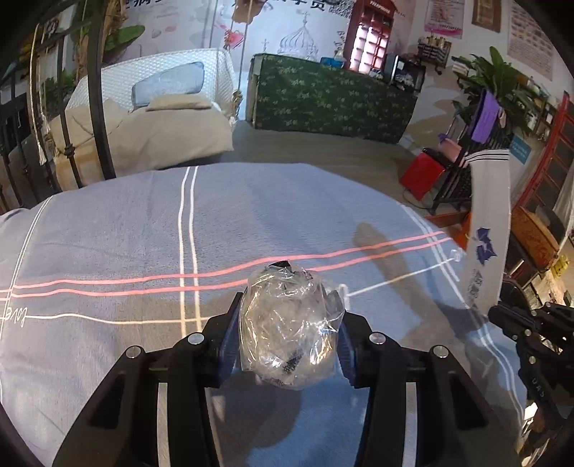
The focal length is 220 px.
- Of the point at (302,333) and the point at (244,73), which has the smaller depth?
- the point at (302,333)
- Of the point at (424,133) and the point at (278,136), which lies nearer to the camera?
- the point at (278,136)
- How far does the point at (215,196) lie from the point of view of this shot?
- approximately 0.27 m
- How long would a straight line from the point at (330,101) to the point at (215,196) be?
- approximately 2.06 m
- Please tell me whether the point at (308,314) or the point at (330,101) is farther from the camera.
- the point at (330,101)
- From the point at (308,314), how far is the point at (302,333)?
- approximately 0.01 m
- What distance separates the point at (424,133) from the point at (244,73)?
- approximately 2.16 m
